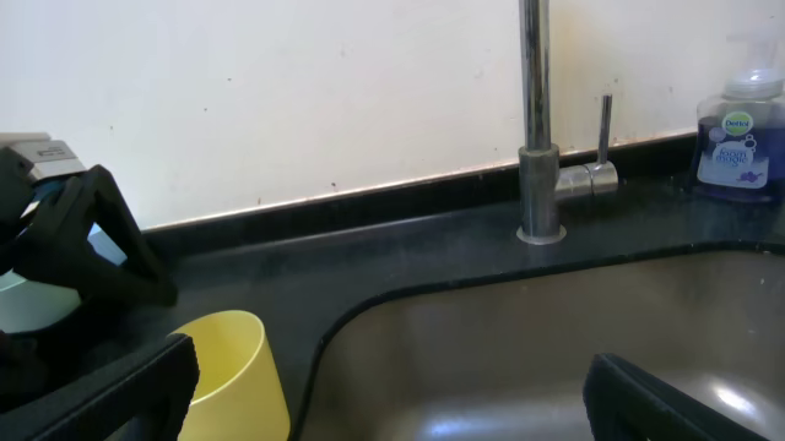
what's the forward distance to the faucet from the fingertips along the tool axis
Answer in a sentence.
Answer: Looking down the gripper's axis, the fingertips are behind the faucet by 28.8 centimetres.
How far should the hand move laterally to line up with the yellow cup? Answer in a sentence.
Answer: Lining my fingers up with the yellow cup takes a sideways move of 8.0 centimetres left.
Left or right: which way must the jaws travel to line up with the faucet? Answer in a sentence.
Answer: To line up with the faucet, the gripper must shift right.
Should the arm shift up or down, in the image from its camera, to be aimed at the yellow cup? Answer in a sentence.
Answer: In the camera picture, the jaws need to travel toward the yellow cup by going down.
